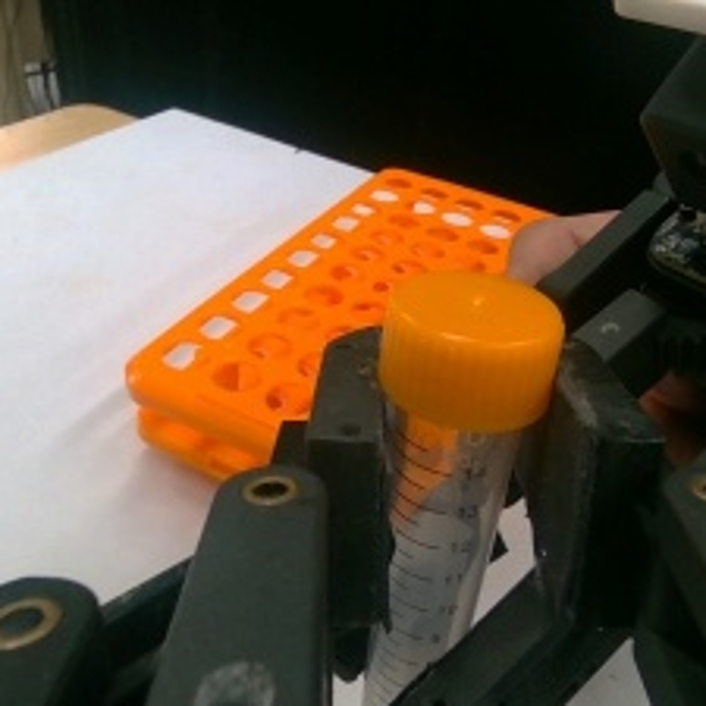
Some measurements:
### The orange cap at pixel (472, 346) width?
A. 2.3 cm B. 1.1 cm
A.

